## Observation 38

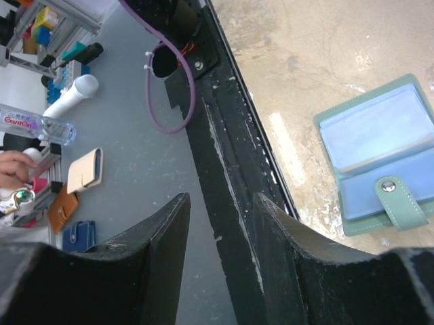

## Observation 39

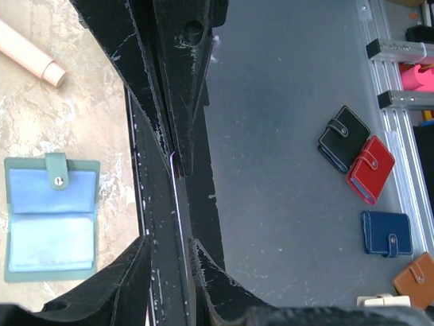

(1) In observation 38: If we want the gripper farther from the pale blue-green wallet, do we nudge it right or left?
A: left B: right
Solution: A
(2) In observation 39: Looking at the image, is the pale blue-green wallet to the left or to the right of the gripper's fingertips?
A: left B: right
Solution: A
